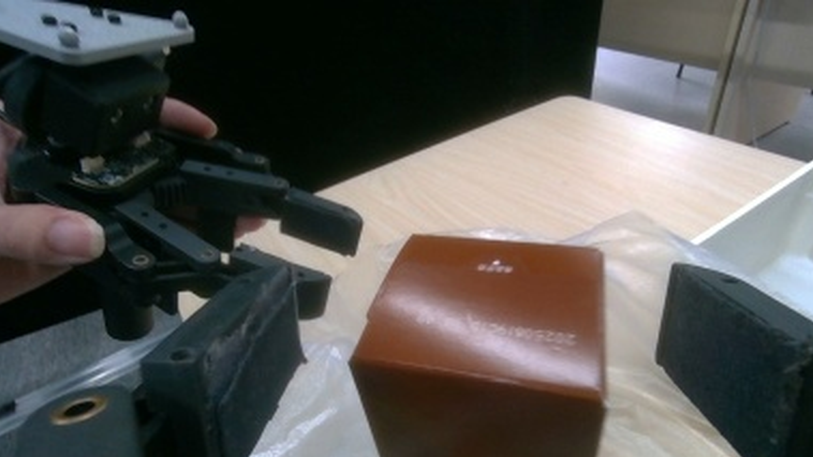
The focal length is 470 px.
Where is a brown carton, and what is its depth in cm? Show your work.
Pixel: (477, 359)
Opposite edges: (355, 375), (603, 375)
Span in the image = 603 - 355 = 248 px
Actual span ≈ 5.1 cm
Distance = focal length * actual span / span in the image = 470 * 5.1 / 248 = 9.7 cm
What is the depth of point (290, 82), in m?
1.197
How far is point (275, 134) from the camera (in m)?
1.240
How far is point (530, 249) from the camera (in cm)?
11.9
